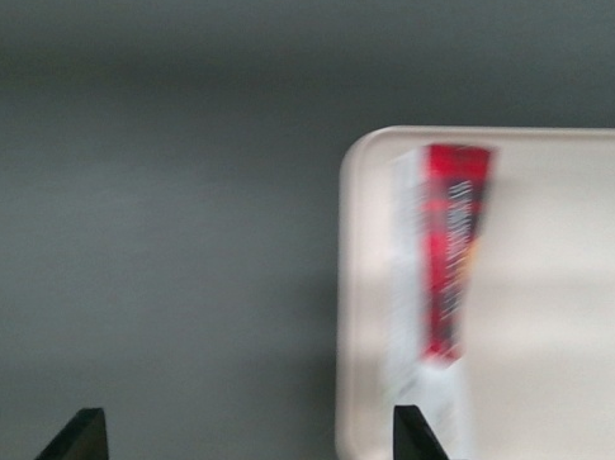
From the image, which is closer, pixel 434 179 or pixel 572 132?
pixel 434 179

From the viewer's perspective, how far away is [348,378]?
1.245 ft

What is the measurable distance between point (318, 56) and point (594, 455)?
0.377 metres

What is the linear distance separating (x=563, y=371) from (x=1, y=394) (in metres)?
0.440

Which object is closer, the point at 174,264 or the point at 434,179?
the point at 434,179

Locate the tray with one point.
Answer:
[583,311]

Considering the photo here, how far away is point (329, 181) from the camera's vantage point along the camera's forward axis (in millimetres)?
377

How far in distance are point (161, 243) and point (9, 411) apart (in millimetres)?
180

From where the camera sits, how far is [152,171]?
0.370 metres

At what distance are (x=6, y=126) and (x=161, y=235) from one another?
0.469 ft

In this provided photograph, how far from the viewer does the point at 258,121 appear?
1.227 feet

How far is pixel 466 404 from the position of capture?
384 mm

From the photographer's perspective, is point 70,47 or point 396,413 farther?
point 70,47

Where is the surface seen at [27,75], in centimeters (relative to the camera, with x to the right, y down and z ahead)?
(-21.1, -11.7, 36.4)

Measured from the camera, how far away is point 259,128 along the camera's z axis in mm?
374

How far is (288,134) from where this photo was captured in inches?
14.77

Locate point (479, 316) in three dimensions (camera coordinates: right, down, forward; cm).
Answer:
(13.3, 6.7, 38.3)

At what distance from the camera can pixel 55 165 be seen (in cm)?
36.6
